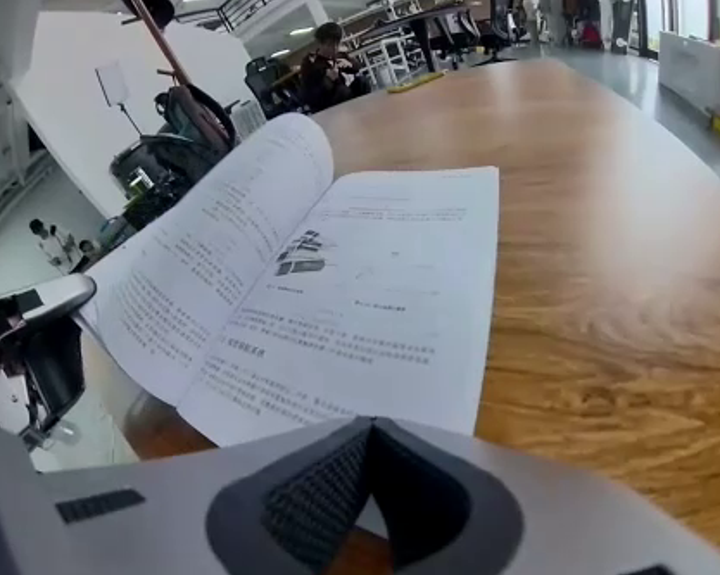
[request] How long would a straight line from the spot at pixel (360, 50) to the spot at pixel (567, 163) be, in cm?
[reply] 508.5cm
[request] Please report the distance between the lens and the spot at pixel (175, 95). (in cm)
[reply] 66.2cm
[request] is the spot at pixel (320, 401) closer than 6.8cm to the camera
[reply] no
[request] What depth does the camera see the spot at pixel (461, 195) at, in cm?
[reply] 18.9cm
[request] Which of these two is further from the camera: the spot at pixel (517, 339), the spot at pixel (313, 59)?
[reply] the spot at pixel (313, 59)
